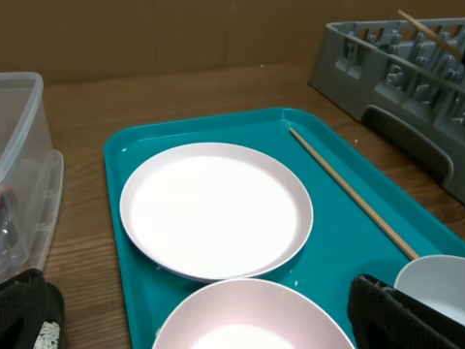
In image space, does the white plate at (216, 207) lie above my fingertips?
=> yes
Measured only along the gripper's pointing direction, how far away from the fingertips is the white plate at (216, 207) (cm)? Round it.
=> 20
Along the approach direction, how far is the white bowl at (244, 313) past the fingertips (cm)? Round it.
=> 8
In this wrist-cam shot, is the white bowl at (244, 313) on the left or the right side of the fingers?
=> right
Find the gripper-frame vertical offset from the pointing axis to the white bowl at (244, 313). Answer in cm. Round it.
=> down: 11
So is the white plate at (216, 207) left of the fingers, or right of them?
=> right
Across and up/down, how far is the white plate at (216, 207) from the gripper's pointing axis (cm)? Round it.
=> right: 2, down: 10
